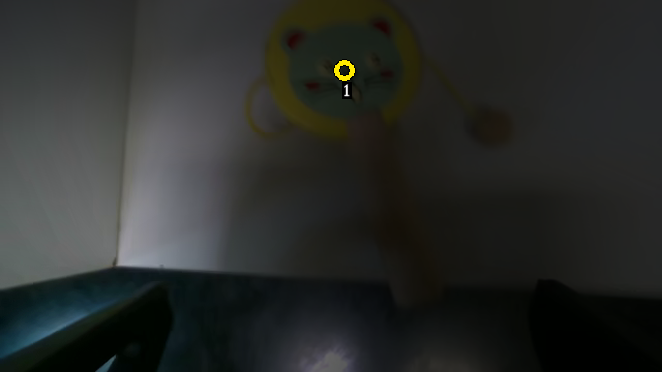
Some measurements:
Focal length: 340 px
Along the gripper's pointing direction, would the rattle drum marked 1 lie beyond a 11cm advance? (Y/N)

N.

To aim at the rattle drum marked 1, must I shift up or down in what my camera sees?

Up.

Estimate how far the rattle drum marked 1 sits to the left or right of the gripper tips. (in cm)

Right 0.4cm.

